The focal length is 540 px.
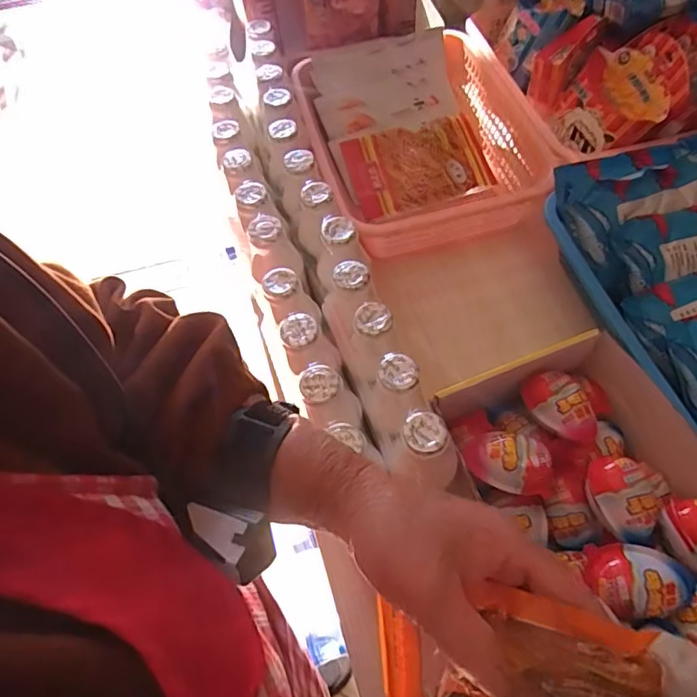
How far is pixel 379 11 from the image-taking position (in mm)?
693

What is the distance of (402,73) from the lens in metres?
0.712

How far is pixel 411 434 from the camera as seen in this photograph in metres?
0.367

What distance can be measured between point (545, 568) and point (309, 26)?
0.698 m

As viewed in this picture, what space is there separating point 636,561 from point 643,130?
0.454 metres

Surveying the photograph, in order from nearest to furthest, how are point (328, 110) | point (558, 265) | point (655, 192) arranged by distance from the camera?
point (655, 192) → point (558, 265) → point (328, 110)

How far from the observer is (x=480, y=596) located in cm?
27.2

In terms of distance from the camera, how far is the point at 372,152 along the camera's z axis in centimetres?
67.7

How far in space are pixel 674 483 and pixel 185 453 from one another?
37.8 centimetres

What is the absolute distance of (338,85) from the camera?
706 millimetres

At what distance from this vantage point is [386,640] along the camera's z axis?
30.1 cm

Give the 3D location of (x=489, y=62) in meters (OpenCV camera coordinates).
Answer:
(0.179, -0.364, 0.675)

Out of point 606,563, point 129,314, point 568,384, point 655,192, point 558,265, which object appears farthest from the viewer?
point 558,265

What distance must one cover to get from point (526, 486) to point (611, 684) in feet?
0.599

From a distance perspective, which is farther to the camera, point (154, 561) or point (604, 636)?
point (604, 636)

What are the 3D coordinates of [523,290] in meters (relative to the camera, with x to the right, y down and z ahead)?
(0.197, -0.066, 0.598)

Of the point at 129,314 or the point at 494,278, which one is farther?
the point at 494,278

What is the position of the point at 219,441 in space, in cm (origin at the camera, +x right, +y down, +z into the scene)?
(-7.2, 5.2, 30.6)

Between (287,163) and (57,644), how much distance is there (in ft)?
1.433

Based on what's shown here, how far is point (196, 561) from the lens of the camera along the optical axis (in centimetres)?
24.8

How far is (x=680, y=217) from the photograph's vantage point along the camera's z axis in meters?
0.499

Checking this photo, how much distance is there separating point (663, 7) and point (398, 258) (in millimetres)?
407

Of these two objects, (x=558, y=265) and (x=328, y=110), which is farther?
(x=328, y=110)
